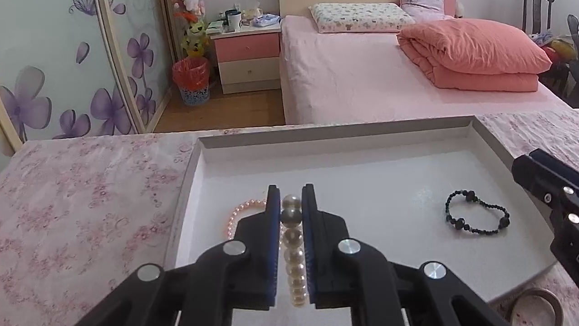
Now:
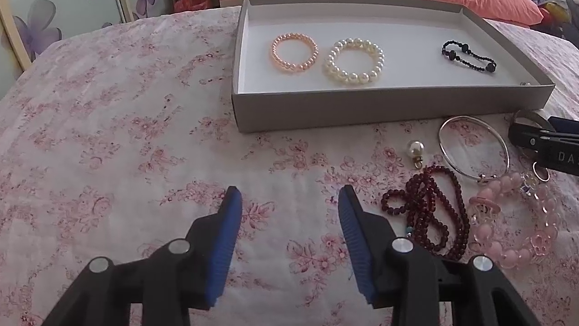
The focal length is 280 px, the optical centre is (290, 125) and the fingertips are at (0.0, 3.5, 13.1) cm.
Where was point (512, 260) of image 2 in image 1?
out of view
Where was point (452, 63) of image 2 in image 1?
[459, 235]
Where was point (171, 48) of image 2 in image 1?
[121, 200]
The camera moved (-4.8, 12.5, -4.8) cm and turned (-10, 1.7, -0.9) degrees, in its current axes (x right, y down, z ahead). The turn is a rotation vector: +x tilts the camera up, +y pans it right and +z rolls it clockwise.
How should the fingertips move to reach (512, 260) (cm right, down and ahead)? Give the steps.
Same point in image 1: out of view, so can't triangulate
Depth by eye ~ 11.2 cm
Right of the camera ~ 13.3 cm
Down from the camera ~ 8.1 cm
Offset = (right, down, depth) - fingertips = (13.3, 8.1, 11.2) - (0.0, 3.5, 13.1) = (13.3, 4.6, -1.9) cm
Would closing now pinch that exact spot? no
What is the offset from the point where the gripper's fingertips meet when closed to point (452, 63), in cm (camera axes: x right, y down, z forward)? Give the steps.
Same point in image 1: (459, 235)
Lens distortion: too large to triangulate
Depth by eye ~ 27.3 cm
Right of the camera ~ 18.4 cm
Down from the camera ~ -7.0 cm
Offset = (right, down, depth) - fingertips = (18.4, -7.0, 27.3) - (0.0, 3.5, 13.1) = (18.4, -10.5, 14.2) cm
Would closing now pinch that exact spot? no
